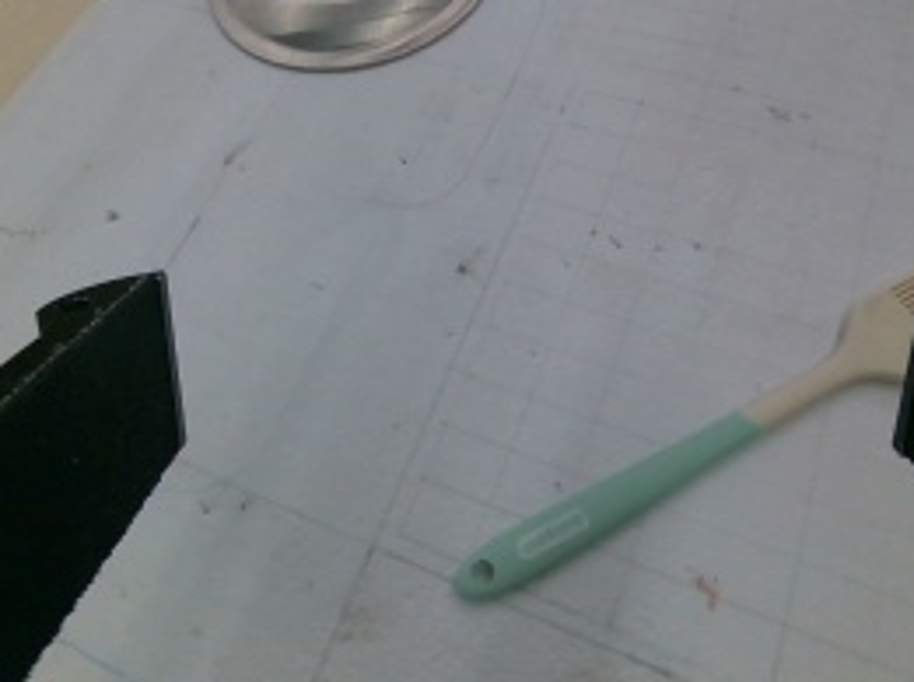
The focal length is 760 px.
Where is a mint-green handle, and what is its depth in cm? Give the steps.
Position in the image: (579, 522)
Endpoints: (456, 588), (759, 426)
Size in the image = √((759 − 456)² + (588 − 426)²) = 344 px
True size ≈ 11.1 cm
Distance from the camera = focal length × true size ÷ size in the image = 760 × 11.1 ÷ 344 = 24.5 cm
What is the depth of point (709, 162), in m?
0.305
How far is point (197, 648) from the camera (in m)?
0.237
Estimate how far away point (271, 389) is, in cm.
27.7
